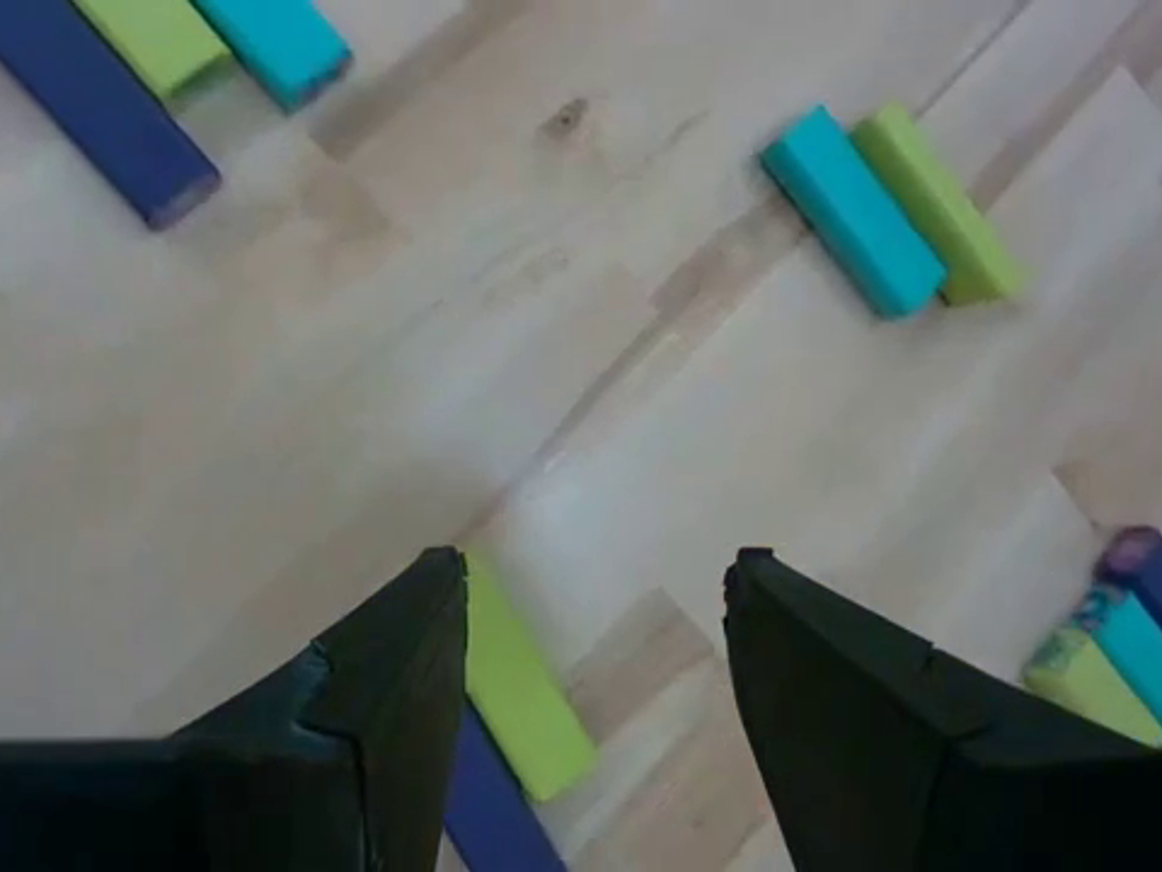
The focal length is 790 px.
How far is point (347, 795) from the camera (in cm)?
5.7
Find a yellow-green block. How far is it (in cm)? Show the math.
Position in the image: (986, 279)
Opposite edges: (872, 118), (993, 299)
Span in the image = √((993 - 872)² + (299 - 118)²) = 218 px
Real span ≈ 7.5 cm
Depth = focal length · real span / span in the image = 790 · 7.5 / 218 = 27.2 cm
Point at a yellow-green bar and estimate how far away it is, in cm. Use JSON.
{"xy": [163, 35], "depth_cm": 21.5}
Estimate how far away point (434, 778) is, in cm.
8.4
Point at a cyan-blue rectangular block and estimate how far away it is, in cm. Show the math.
Position in the image: (814, 161)
Opposite edges: (788, 128), (926, 305)
Span in the image = √((926 - 788)² + (305 - 128)²) = 224 px
Real span ≈ 7.7 cm
Depth = focal length · real span / span in the image = 790 · 7.7 / 224 = 27.2 cm
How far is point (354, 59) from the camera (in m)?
0.24
